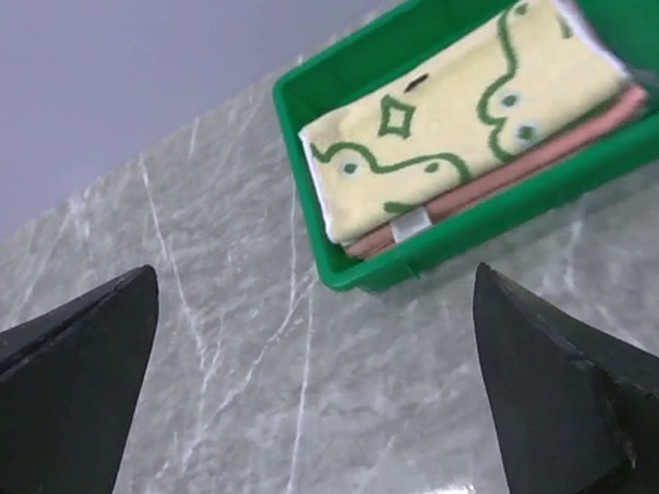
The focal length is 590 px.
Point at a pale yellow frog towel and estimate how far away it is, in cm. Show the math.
Position in the image: (529, 71)
Edge pixels: (318, 196), (588, 36)
Span in the image = √((588 - 318)² + (196 - 36)²) = 314 px
Physical span ≈ 24.1 cm
Depth = focal length · physical span / span in the image = 590 · 24.1 / 314 = 45.3 cm
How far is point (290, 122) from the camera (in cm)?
55.5
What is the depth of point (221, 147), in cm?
68.0
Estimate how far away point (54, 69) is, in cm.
63.6
